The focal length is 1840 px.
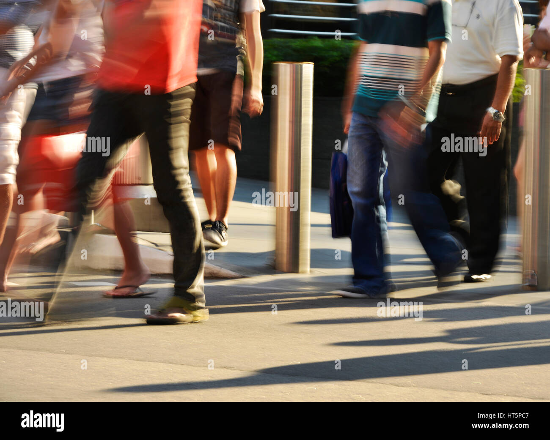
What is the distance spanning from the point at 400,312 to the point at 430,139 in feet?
6.68

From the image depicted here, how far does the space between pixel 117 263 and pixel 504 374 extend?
462 cm

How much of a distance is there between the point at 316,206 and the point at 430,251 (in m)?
9.16

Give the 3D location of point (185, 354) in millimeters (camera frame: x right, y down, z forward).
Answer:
(-392, 592, 8110)

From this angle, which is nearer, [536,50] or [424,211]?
[424,211]

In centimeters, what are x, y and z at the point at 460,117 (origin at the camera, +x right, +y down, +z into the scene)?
(119, -66, 1181)

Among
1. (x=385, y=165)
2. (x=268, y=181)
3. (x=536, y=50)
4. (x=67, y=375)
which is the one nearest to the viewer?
(x=67, y=375)

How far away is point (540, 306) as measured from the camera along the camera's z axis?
1048cm

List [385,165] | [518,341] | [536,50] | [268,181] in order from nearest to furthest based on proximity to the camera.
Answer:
[518,341], [385,165], [536,50], [268,181]

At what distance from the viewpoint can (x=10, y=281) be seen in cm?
1071

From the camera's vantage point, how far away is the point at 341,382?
740 centimetres

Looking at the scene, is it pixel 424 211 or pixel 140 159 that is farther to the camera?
pixel 140 159

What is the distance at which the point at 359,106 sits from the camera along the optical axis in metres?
10.6

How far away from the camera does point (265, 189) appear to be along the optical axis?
71.3 ft

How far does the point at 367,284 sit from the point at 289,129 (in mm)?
1651

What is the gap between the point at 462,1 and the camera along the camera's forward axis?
1156 centimetres

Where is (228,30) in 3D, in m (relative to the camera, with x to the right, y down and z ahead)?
(-0.35, -1.42, 13.83)

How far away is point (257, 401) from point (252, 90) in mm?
5774

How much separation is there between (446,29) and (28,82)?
91.1 inches

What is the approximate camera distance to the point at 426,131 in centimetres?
1139

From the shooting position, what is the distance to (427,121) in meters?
10.5

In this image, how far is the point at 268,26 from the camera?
30.3 meters

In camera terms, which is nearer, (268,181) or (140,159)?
(140,159)
